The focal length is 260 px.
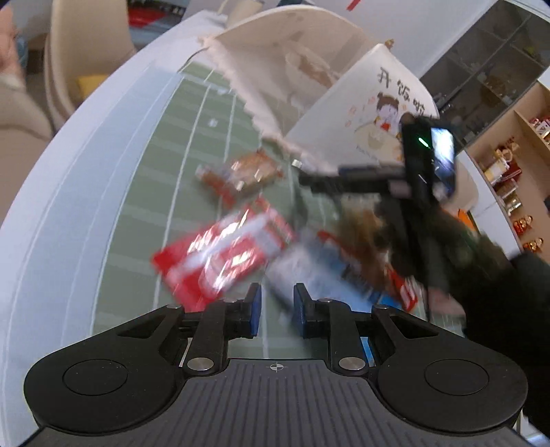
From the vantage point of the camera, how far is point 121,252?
18.3 cm

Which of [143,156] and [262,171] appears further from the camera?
[262,171]

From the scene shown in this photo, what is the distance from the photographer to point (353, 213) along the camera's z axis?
371 mm

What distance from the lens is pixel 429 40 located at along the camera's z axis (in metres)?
1.324

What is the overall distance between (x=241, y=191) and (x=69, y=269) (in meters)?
0.179

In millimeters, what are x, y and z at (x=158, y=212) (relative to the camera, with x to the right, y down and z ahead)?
(-107, -14, 220)

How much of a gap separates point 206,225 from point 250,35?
0.535m

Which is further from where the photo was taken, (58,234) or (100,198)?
(100,198)

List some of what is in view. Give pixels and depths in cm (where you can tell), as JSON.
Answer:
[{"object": "shelf", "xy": [531, 182]}, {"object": "blue-and-white packet", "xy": [327, 272]}, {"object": "pale round table", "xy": [86, 172], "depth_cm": 19.4}, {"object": "blurred red packet", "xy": [223, 254], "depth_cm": 22.4}, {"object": "biscuit pack", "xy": [241, 172], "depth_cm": 26.9}, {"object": "dark sleeve", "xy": [498, 292]}]

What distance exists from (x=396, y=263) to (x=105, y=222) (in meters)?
0.290

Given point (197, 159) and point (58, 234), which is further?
point (197, 159)

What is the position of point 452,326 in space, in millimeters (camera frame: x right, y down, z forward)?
(357, 197, 399)

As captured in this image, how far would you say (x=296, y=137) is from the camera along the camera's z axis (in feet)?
1.241

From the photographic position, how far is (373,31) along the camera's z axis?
136.5cm

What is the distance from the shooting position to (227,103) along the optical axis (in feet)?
1.214

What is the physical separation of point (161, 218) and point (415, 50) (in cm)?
219.4

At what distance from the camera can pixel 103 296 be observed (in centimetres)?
15.8

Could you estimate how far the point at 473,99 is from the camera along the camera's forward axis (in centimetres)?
114.8
